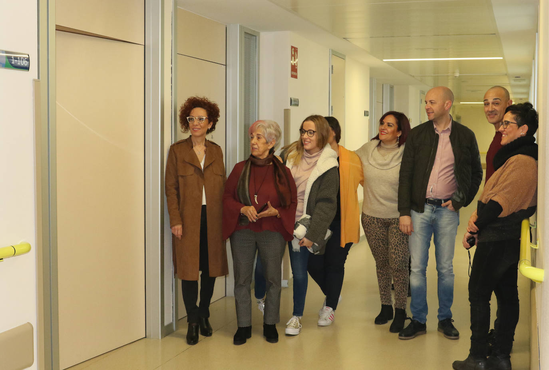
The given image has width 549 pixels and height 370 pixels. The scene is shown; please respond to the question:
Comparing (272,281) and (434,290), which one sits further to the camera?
(434,290)

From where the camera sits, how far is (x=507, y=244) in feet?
9.95

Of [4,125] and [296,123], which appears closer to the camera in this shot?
[4,125]

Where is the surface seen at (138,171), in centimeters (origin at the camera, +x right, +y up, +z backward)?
(-95, 10, -385)

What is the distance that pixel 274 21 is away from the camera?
5.04 meters

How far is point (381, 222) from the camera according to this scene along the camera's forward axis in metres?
4.05

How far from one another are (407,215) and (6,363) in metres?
2.67

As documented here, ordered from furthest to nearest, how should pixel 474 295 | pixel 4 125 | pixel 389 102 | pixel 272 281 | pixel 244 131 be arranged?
pixel 389 102, pixel 244 131, pixel 272 281, pixel 474 295, pixel 4 125

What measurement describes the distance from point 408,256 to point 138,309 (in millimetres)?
1976

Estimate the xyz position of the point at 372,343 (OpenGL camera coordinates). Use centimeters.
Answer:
(69, -112, -390)

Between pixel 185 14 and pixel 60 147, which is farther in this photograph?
pixel 185 14

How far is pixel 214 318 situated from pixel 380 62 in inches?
204

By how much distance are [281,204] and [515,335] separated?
2011mm

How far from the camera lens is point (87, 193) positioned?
3.43 metres

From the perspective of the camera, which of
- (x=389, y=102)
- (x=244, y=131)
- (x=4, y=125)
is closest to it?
(x=4, y=125)

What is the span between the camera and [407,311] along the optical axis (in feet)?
15.4

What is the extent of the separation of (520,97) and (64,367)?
1330cm

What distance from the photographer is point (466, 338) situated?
398 cm

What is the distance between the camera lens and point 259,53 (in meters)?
5.46

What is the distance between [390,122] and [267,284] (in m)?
1.46

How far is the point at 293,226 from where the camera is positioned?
3.78 metres

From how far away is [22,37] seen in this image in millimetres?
2102

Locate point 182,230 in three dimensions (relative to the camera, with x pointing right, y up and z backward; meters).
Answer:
(-0.63, -0.31, -3.80)
